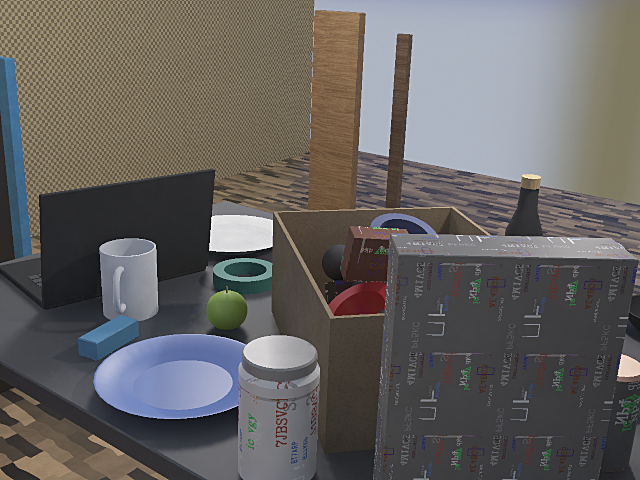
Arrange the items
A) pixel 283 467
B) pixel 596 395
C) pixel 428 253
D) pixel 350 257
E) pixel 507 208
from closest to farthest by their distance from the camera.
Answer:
pixel 428 253, pixel 596 395, pixel 283 467, pixel 350 257, pixel 507 208

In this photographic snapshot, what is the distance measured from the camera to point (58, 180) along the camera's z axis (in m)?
4.282

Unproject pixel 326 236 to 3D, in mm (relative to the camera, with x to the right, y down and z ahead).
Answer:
(10, -6, 1207)

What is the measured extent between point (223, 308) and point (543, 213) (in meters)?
4.223

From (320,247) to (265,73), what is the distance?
4.773 m

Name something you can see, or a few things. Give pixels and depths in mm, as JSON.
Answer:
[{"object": "laptop", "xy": [112, 218], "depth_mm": 1217}]

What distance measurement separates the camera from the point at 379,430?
2.462ft

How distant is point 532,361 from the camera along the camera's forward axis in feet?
2.261

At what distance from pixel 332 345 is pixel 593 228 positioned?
4274 millimetres

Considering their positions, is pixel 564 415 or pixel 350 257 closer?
pixel 564 415

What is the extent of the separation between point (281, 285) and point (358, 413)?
314 millimetres

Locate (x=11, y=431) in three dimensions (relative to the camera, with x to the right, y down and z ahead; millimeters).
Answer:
(-988, 614, 2418)

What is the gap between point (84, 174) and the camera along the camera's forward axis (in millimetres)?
4438

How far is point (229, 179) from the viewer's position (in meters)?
5.565

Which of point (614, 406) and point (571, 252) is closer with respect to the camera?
point (571, 252)

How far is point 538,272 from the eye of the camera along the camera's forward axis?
66.1cm

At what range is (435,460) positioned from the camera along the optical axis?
720 mm

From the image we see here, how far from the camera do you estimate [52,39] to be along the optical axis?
405.9 centimetres
